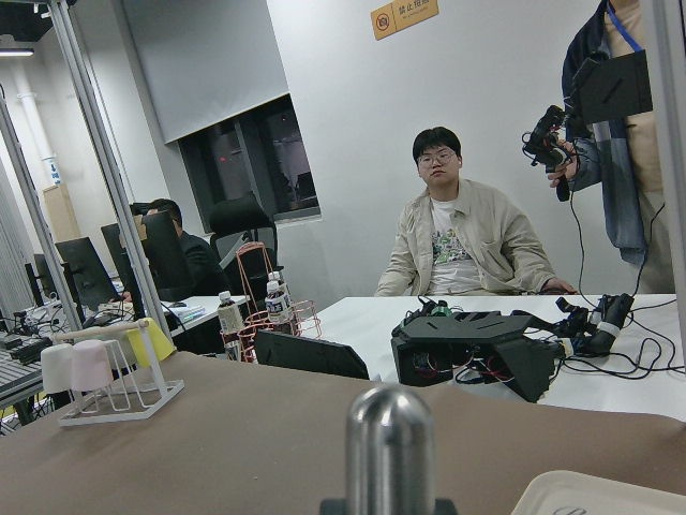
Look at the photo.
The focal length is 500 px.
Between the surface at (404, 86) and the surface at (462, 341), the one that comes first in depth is the surface at (462, 341).
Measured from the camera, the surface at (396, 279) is 7.1ft away.
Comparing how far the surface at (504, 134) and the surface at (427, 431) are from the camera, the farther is the surface at (504, 134).
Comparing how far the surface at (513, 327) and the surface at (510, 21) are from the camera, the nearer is the surface at (513, 327).
